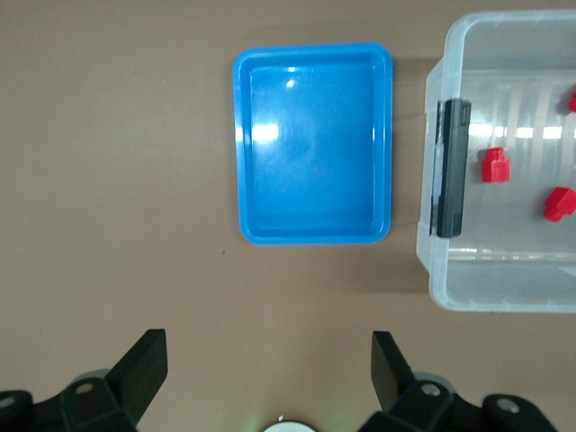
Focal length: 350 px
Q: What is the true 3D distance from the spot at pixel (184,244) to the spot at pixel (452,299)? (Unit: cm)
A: Approx. 46.5 centimeters
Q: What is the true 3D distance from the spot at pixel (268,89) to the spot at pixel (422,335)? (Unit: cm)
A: Approx. 53.7 centimeters
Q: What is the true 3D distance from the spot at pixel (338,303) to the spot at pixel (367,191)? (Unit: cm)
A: Approx. 21.9 centimeters
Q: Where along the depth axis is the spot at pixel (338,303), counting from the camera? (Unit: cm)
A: Approx. 66.3 centimeters
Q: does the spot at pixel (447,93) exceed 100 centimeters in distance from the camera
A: No
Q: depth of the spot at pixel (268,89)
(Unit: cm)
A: Approx. 60.7 centimeters
